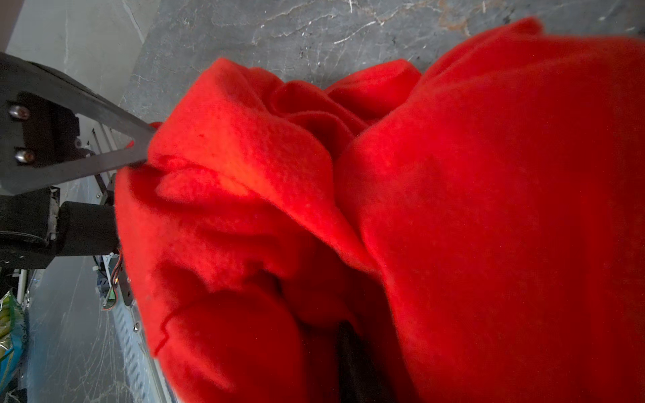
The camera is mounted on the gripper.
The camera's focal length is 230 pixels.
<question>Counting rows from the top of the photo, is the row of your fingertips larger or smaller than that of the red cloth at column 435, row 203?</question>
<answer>larger</answer>
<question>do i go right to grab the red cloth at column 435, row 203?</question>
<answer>yes</answer>
